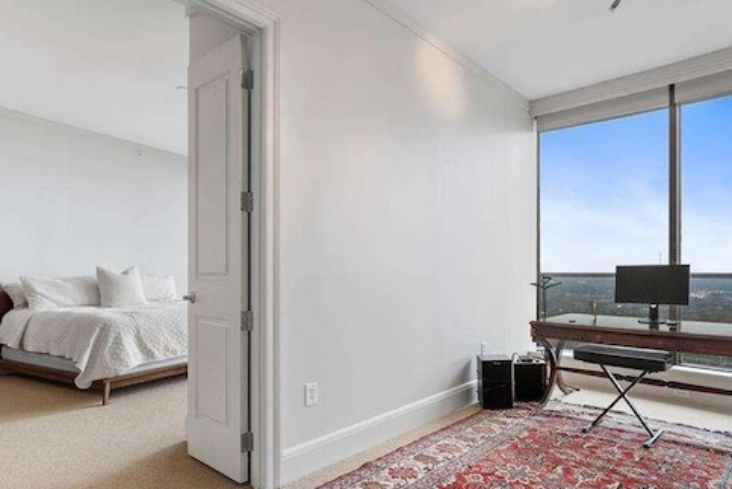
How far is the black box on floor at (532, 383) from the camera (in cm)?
374.4
